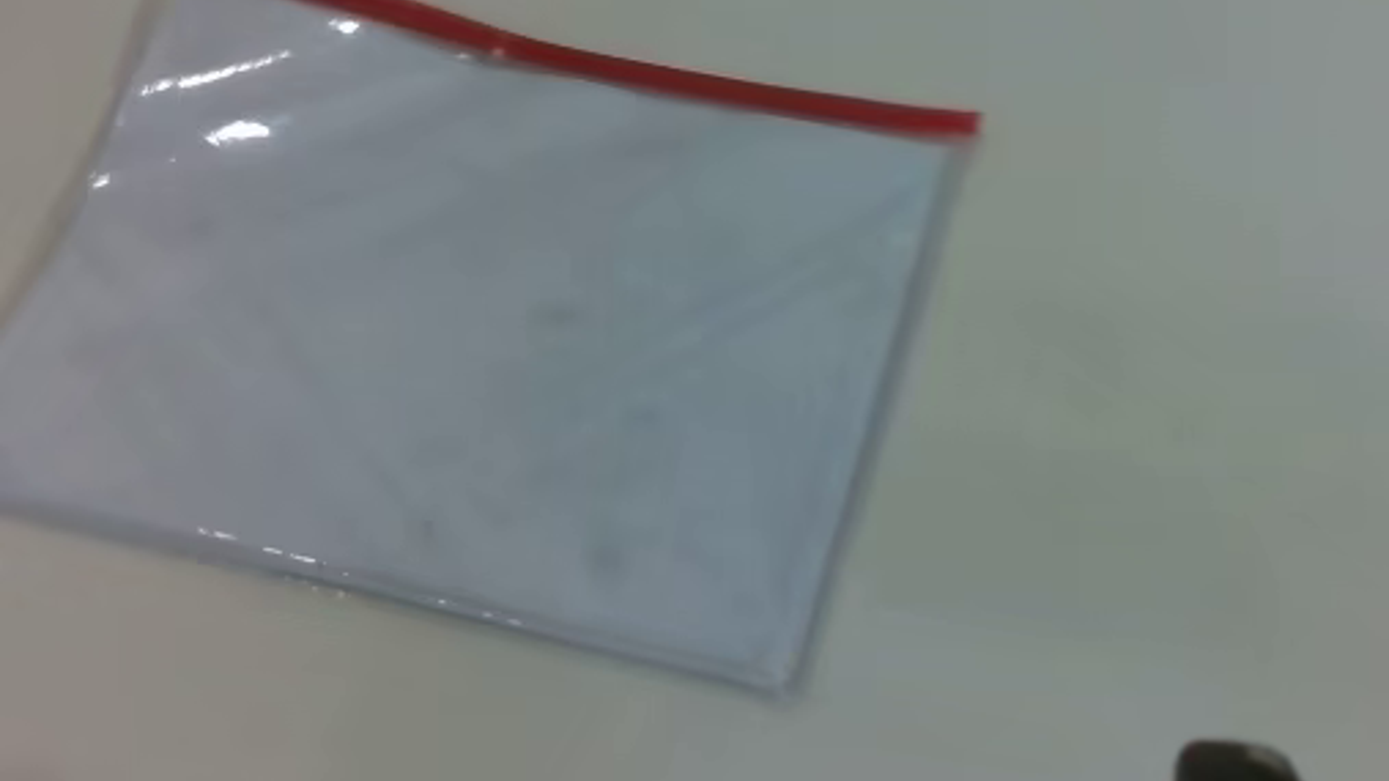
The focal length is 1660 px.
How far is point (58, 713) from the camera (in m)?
0.517
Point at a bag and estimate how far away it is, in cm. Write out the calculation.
Pixel: (497, 338)
Endpoints: (60, 211), (887, 407)
Size in the image = √((887 − 60)² + (407 − 211)²) = 850 px
Real size ≈ 31.4 cm
Depth = focal length × real size / size in the image = 1660 × 31.4 / 850 = 61.3 cm
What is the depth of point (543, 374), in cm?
57.0
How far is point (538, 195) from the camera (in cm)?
60.9
